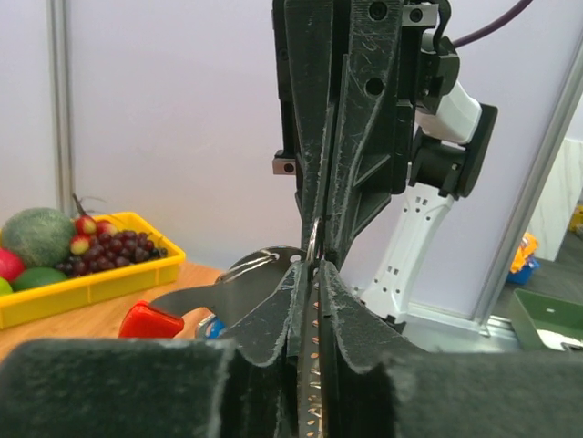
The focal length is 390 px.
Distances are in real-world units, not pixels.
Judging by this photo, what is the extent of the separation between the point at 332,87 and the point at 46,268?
680 mm

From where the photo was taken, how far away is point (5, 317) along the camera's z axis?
614mm

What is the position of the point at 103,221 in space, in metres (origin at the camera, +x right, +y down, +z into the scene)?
(-0.385, 0.005, 0.830)

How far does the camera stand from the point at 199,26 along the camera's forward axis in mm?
805

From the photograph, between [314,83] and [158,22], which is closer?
[314,83]

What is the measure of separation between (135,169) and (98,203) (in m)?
0.144

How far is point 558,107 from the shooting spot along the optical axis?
0.688 meters

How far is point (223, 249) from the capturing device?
3.124ft

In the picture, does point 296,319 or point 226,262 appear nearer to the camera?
point 296,319

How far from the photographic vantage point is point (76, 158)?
96.6 centimetres

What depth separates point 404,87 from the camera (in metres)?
0.202

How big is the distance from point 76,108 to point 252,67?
1.415 ft

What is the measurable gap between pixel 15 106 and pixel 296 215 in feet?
2.006

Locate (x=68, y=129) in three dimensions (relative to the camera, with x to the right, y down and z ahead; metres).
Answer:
(-0.513, -0.207, 0.938)

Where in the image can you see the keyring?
(214,328)

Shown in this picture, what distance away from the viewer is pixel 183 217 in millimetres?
951

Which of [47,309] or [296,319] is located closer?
[296,319]

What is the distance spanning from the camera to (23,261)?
2.328 ft
